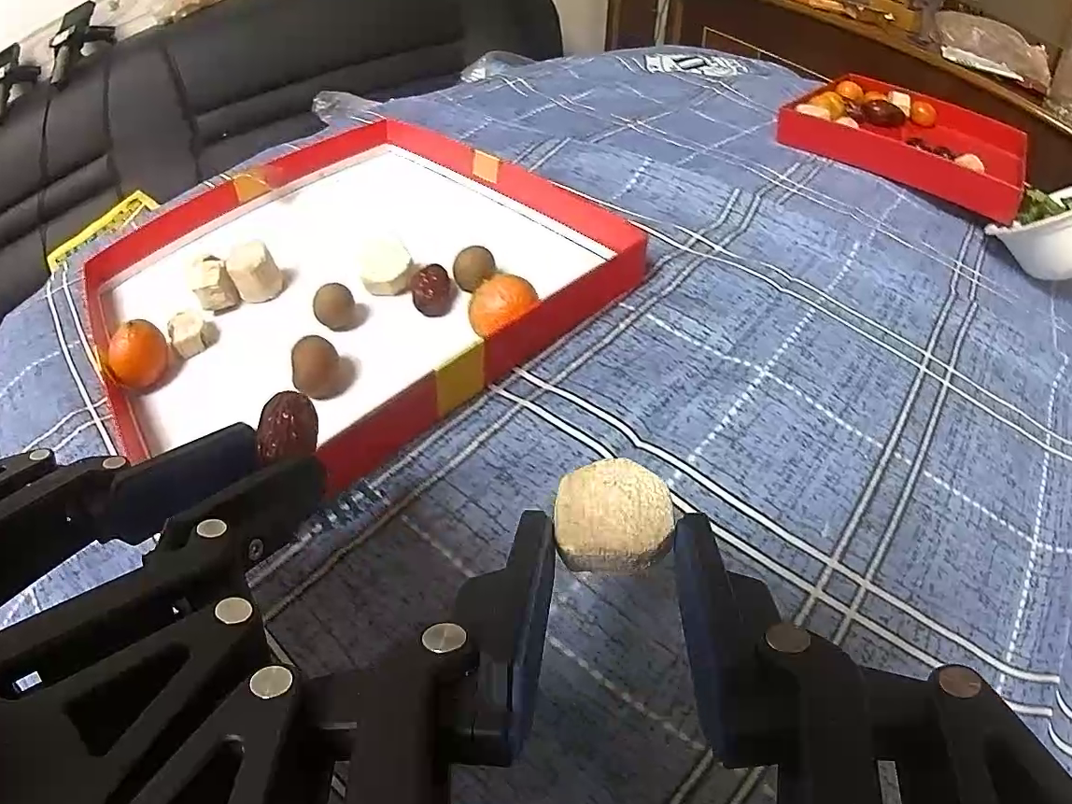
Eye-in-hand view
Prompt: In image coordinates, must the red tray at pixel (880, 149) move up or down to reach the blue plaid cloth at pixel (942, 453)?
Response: down

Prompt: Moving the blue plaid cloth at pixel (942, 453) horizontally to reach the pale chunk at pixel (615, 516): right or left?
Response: left

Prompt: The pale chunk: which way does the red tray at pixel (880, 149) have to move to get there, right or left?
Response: left

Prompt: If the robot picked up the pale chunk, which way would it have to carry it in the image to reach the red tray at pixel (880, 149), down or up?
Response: up

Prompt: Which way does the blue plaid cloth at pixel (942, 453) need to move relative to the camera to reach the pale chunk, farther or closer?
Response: closer

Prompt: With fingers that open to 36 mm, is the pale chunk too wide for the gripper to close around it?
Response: No.

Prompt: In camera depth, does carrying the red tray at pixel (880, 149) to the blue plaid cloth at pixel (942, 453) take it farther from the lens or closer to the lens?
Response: closer

